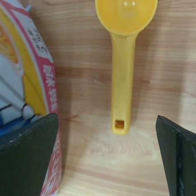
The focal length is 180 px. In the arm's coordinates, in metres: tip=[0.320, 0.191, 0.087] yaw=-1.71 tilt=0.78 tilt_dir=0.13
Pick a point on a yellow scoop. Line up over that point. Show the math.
Yellow scoop: pixel (123, 73)
Where the gripper would land: (118, 108)
Error right in the picture ~ 0.007 m
Error up in the picture ~ 0.037 m
Picture right, in the arm's axes = (cos(yaw), sin(yaw)) = (cos(-1.71), sin(-1.71)) = (-0.139, -0.990)
Picture up, in the arm's axes = (-sin(yaw), cos(yaw)) = (0.990, -0.139)
Move = error right * picture right + error up * picture up = 0.007 * (-0.139, -0.990) + 0.037 * (0.990, -0.139) = (0.036, -0.012) m
Target = tip + move = (0.320, 0.191) + (0.036, -0.012) = (0.356, 0.179) m
Length of the move = sqrt(0.036**2 + (-0.012)**2) = 0.038 m
Lined up already (within 0.02 m)? 0.038 >= 0.02, so no
